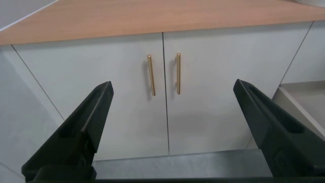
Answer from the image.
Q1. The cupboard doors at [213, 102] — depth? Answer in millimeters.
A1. approximately 600mm

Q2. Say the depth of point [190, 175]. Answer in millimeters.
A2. approximately 856mm

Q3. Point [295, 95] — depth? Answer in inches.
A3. approximately 24.5in

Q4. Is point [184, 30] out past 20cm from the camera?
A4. yes

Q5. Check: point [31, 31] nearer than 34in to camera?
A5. yes

